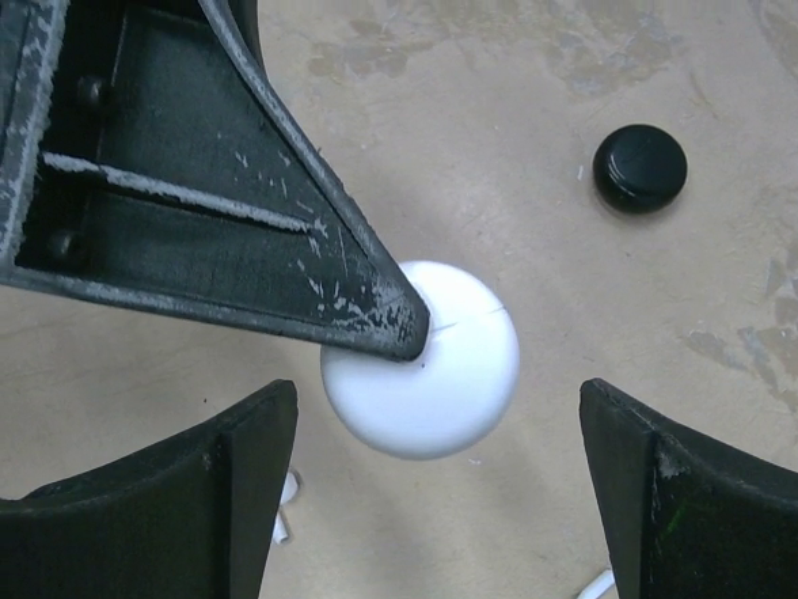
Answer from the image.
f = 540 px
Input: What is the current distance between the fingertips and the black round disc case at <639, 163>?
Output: 19.5 centimeters
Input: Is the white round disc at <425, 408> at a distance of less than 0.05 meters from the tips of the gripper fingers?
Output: yep
